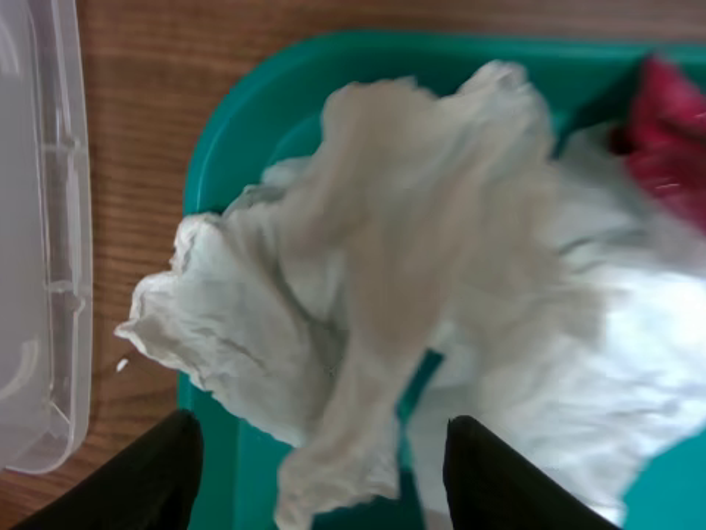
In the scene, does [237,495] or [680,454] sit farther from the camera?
[237,495]

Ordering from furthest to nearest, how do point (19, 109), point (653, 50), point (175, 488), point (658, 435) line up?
point (19, 109) > point (658, 435) > point (653, 50) > point (175, 488)

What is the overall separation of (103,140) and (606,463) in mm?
175

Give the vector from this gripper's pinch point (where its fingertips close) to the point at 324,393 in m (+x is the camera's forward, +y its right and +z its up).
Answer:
(0.035, -0.001, -0.001)

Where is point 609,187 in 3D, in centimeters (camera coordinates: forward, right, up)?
(10.7, 5.6, 1.7)

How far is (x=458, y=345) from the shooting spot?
122 mm

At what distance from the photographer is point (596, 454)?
12.6cm

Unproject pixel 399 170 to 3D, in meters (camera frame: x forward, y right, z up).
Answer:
(0.114, 0.011, 0.022)

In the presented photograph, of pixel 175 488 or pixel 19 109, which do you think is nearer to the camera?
pixel 175 488

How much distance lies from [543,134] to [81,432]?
0.19 meters

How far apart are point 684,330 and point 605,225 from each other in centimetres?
3.2

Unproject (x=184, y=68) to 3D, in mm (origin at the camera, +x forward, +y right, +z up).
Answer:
(142, -51, 59)

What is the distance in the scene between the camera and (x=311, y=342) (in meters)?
0.13

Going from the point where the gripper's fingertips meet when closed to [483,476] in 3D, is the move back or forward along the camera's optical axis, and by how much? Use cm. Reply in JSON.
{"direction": "back", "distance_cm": 1.9}

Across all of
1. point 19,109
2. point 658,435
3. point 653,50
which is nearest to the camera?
point 653,50

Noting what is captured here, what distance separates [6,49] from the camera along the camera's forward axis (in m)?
0.14

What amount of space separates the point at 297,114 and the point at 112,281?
8.9cm

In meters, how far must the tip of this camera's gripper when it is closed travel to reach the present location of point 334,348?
0.04

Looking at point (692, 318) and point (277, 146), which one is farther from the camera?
point (277, 146)

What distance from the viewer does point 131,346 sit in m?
0.17

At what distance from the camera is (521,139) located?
11.0cm

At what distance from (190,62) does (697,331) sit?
0.499ft

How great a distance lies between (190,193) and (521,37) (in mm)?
97

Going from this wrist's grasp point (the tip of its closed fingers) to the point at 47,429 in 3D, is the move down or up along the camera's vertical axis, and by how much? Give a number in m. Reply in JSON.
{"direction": "down", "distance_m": 0.029}

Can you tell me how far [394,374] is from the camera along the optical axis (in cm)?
11.6

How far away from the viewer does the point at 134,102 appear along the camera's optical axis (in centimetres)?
14.7

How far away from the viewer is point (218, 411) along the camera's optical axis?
153mm
